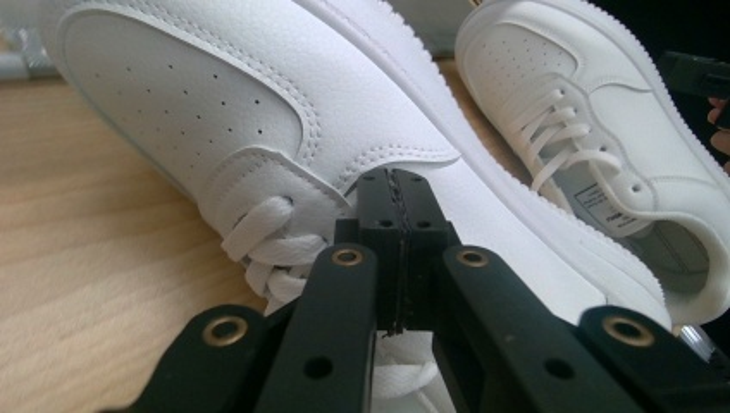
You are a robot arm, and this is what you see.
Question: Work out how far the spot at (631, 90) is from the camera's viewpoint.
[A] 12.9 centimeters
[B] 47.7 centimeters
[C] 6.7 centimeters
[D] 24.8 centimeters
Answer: D

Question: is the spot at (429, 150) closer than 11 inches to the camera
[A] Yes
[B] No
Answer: A

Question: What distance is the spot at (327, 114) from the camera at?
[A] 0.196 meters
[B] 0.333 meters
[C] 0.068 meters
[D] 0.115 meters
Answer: D

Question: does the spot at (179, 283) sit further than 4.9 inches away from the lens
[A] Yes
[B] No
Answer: A

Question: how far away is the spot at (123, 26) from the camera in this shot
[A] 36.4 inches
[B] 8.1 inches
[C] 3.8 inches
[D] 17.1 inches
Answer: C

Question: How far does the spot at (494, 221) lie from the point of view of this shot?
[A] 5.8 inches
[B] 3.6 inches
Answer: A

